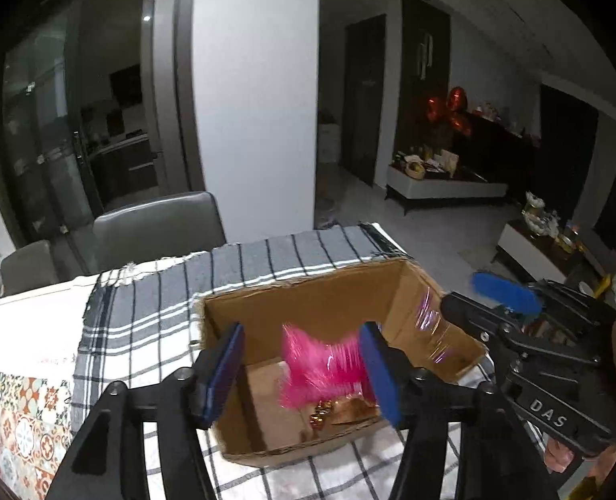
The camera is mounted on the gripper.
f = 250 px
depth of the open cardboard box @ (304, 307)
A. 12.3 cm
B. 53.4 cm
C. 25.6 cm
C
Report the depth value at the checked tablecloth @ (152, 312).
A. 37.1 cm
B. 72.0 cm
A
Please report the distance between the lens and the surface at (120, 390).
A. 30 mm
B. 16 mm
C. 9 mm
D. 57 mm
D
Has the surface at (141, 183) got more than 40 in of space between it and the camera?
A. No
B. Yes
B
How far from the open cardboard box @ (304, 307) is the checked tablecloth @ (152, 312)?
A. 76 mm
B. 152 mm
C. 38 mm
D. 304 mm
D
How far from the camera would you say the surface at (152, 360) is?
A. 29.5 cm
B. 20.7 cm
A
